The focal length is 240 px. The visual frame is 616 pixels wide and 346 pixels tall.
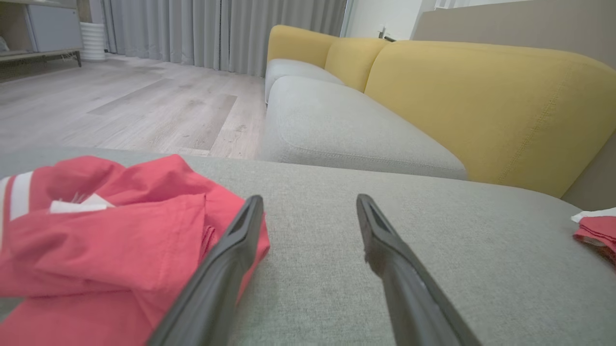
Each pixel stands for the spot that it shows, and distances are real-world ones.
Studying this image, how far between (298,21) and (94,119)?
2732mm

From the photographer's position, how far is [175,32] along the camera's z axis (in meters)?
2.83

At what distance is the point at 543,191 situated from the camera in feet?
2.17

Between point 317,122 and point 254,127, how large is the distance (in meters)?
0.97

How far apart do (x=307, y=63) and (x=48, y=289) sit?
256.7cm

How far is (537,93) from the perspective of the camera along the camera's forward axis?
56.3cm

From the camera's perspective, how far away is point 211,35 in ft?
9.59

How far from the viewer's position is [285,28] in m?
2.38

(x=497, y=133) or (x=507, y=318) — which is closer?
(x=507, y=318)

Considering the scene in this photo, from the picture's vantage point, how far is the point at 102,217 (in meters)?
0.12

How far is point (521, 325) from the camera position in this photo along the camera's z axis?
7.02 inches

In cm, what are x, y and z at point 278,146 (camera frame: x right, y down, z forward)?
(-7.3, -9.2, 57.1)

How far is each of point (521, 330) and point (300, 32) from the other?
2792 millimetres

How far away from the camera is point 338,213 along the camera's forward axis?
0.852 ft

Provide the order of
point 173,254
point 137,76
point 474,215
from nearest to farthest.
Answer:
point 173,254, point 474,215, point 137,76

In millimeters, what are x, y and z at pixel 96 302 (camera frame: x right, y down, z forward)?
(-101, 56, 107)

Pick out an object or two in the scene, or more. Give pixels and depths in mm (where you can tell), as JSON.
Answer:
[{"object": "folded red garment", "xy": [596, 231]}, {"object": "yellow backrest", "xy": [481, 106], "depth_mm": 704}, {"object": "wooden floor", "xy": [120, 100], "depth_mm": 1486}, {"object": "crumpled red garment", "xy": [96, 231], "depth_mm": 113}]

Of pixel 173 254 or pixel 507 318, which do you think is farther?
pixel 507 318
